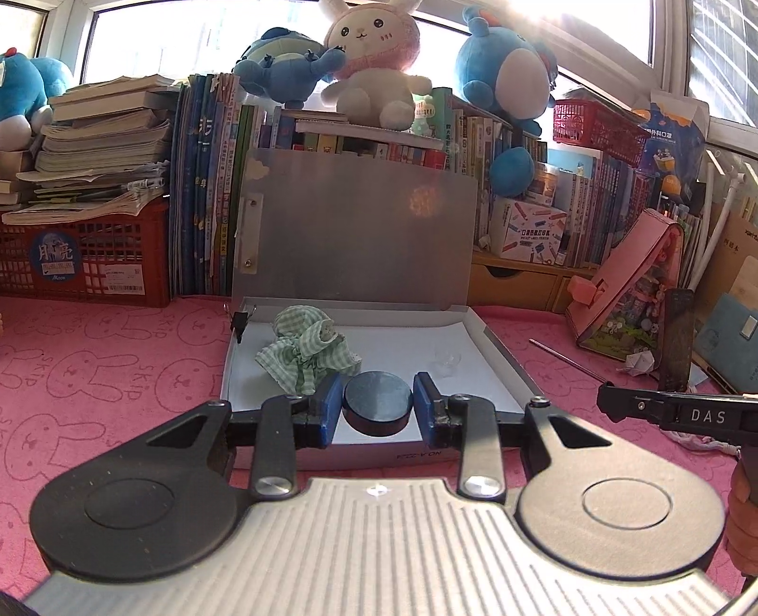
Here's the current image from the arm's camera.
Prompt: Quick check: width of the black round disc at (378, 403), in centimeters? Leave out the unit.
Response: 2.6

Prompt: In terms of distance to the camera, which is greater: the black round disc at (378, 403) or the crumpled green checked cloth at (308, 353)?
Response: crumpled green checked cloth

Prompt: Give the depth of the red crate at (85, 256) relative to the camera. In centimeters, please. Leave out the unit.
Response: 35.3

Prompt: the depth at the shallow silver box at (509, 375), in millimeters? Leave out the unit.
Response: 375

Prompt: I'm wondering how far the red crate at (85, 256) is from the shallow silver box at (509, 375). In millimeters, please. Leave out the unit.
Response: 560

